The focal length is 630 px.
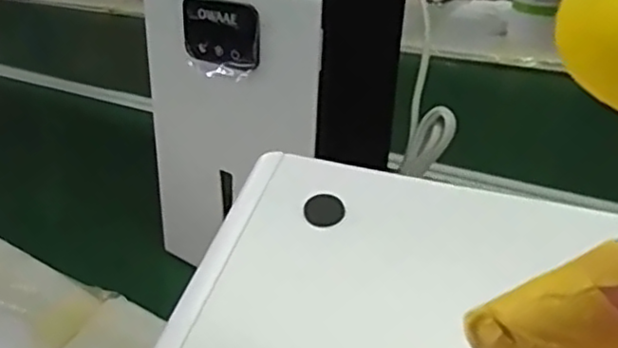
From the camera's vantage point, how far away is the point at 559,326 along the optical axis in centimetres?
8.7

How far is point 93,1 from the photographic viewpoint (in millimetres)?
1781

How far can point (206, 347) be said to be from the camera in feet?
0.474

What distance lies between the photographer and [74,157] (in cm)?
113.8

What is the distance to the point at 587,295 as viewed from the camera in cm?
8.7

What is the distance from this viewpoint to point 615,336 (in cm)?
8.7

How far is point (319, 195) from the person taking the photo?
17.1 cm

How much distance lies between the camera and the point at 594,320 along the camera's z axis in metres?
0.086
